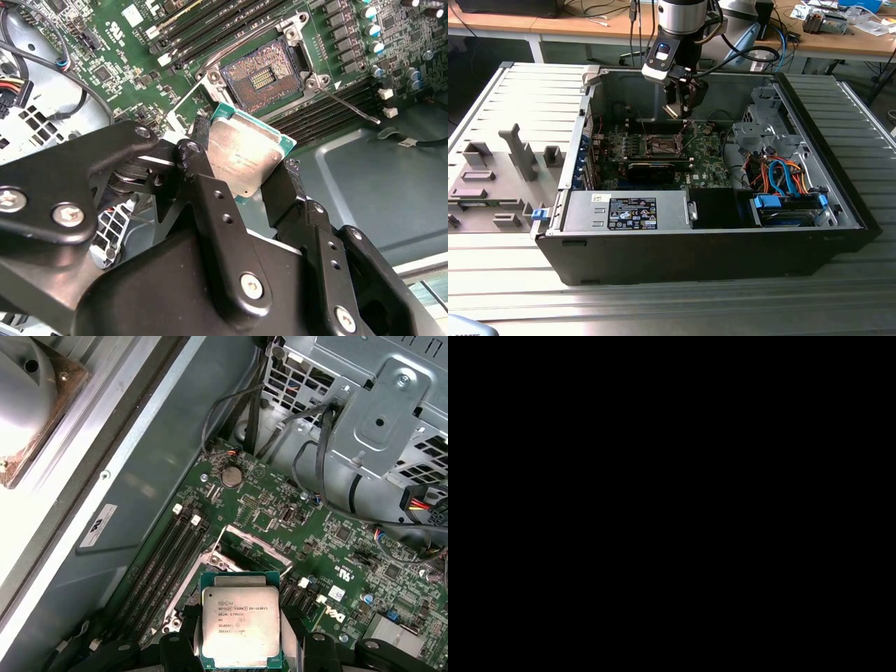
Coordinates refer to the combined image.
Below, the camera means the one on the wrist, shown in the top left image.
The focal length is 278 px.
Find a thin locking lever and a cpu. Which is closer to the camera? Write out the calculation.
Thin locking lever: pixel (350, 106), depth ≈ 25.5 cm
Cpu: pixel (245, 154), depth ≈ 14.5 cm
Compare the depths: 14.5 < 25.5
Closer to the camera: cpu
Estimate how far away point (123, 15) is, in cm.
21.6
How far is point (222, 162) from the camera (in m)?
0.148
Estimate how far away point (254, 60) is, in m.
0.231
